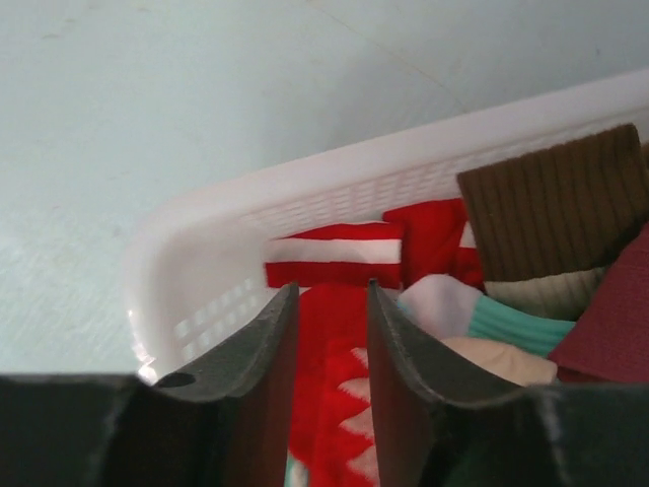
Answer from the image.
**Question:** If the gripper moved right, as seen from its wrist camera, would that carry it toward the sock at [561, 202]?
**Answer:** yes

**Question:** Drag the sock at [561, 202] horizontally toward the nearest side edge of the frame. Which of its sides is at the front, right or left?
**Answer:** right

